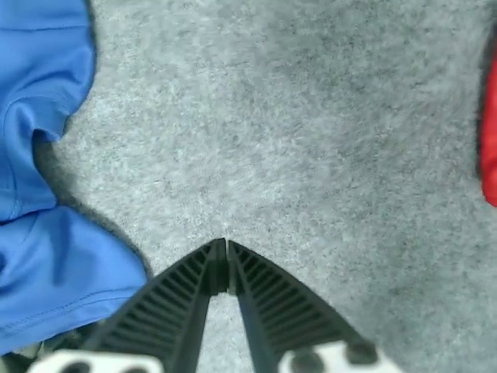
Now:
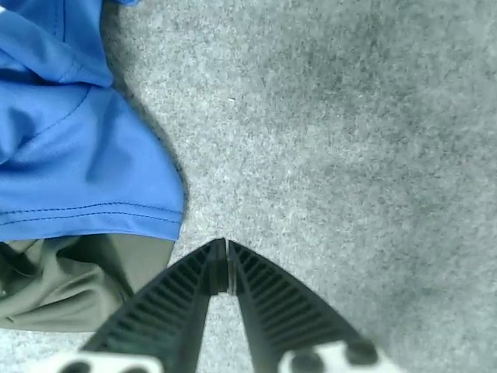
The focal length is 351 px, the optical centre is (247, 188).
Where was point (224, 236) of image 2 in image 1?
hidden
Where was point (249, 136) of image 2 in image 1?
[182, 206]
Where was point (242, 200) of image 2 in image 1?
hidden
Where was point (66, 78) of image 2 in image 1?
[14, 215]
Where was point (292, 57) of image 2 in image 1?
[191, 134]
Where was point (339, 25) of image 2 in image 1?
[218, 99]
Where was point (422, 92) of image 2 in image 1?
[307, 125]
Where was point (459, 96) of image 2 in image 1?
[340, 117]
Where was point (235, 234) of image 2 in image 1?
hidden
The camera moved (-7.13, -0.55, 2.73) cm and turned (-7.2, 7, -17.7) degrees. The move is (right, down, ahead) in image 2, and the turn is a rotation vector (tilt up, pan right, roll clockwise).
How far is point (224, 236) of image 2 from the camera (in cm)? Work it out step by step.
Match in image 1: hidden, so can't triangulate
Depth by eye ≈ 22.5 cm
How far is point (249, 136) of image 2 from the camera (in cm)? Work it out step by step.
Match in image 1: (182, 206)
Lens distortion: small
Without the rotation = (182, 206) rotated by (7.2, -7, 17.7) degrees = (141, 134)
Disparity in x = 141 - 249 = -108 px
Pixels from centre = 141 - 247 = -106 px
Depth = (focal length · move right - pixels from centre · move ahead) / disparity = (351 · (-7.13) - (-106) · 2.73) / (-108) = (-2502.63 - (-289.38)) / (-108) = -2213.25 / (-108) = 20.5 cm
